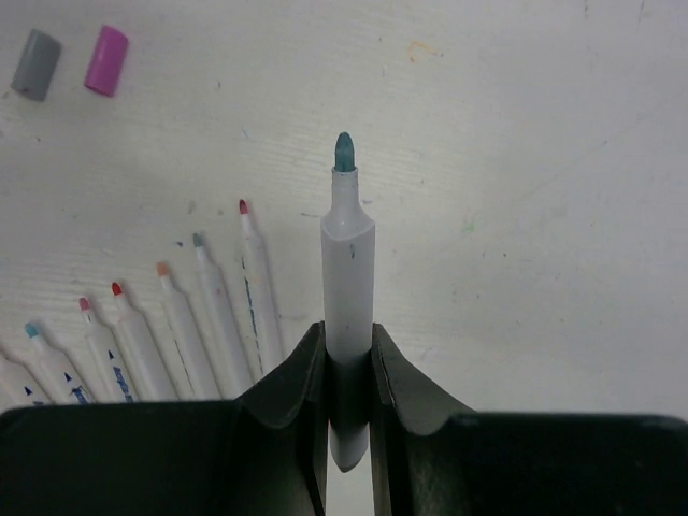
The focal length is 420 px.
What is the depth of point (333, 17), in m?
0.223
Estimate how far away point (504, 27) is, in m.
0.236
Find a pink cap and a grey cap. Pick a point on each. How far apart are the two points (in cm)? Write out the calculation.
Pink cap: pixel (101, 80), depth ≈ 20.6 cm
Grey cap: pixel (41, 48), depth ≈ 20.1 cm
Difference in the image plane ≈ 2.9 cm
Depth difference = 20.6 − 20.1 = 0.5 cm
Straight-line distance = √(difference in the image plane² + depth difference²) = √(2.9² + 0.5²) = 2.9 cm
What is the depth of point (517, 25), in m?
0.237
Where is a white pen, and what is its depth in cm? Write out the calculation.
Position in the image: (152, 376)
Edge pixels: (126, 348), (152, 338)
Apparent span = √((152 − 126)² + (348 − 338)²) = 28 px
True span ≈ 1.4 cm
Depth = focal length × true span ÷ apparent span = 420 × 1.4 ÷ 28 = 21.0 cm
